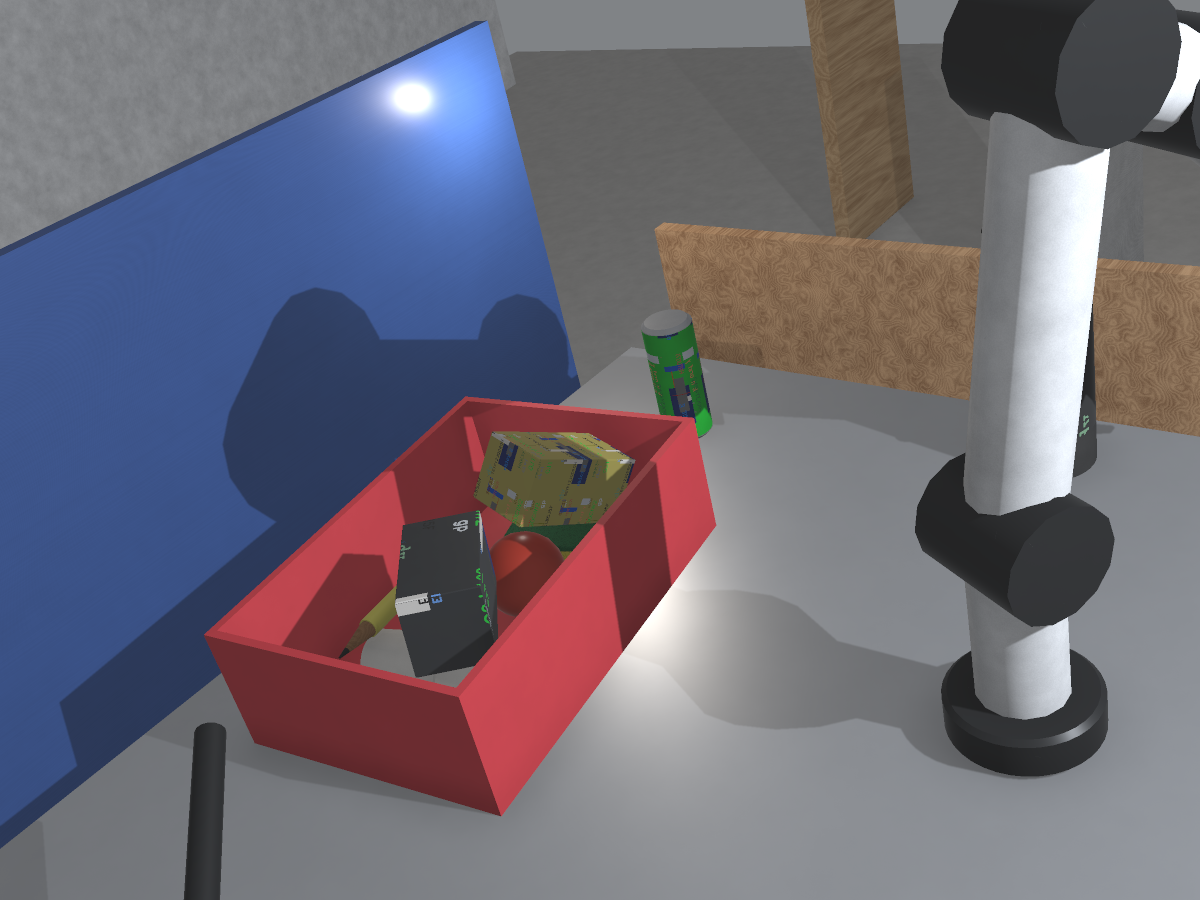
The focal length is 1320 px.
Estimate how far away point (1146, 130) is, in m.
0.820
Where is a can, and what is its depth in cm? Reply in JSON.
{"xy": [676, 367], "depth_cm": 134.5}
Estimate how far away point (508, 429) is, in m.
1.311
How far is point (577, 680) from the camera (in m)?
1.063
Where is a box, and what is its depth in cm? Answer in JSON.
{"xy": [446, 593], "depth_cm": 100.1}
